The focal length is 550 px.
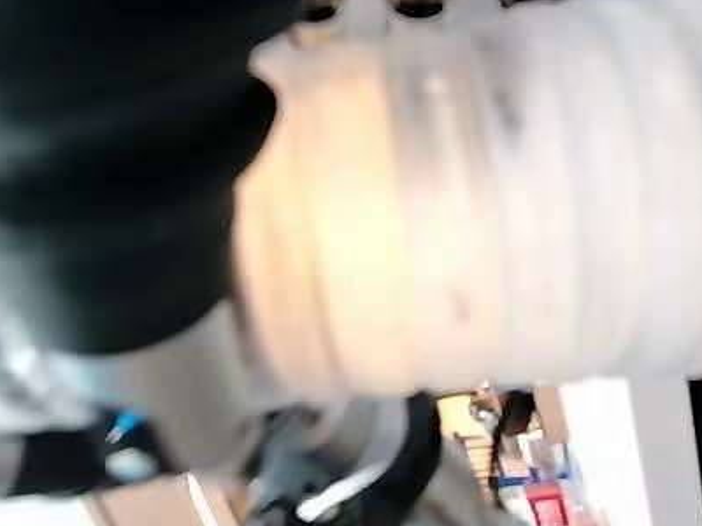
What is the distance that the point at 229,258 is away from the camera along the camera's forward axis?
3.17 inches

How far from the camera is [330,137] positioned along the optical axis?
0.280ft

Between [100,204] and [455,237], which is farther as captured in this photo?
[455,237]

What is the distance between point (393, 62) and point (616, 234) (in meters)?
0.043

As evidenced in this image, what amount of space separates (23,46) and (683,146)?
8.5cm

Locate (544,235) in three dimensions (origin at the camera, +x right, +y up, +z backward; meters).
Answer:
(0.029, 0.004, -0.084)

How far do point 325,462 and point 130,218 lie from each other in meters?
0.146

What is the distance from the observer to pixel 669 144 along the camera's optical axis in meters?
0.084

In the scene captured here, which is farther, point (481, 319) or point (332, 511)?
point (332, 511)

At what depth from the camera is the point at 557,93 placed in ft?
0.278

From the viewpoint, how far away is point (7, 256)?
6.3 cm

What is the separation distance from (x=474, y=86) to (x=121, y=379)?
0.228 ft

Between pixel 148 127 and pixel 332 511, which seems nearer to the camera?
pixel 148 127

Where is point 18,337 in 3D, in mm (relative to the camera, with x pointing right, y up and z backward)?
(-58, -13, -95)

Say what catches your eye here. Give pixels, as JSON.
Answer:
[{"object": "bottle", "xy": [534, 195]}]

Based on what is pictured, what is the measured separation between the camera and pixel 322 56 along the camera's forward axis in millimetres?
91

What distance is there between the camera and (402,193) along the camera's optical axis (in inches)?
3.31

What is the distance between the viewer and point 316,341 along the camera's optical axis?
9.2 cm
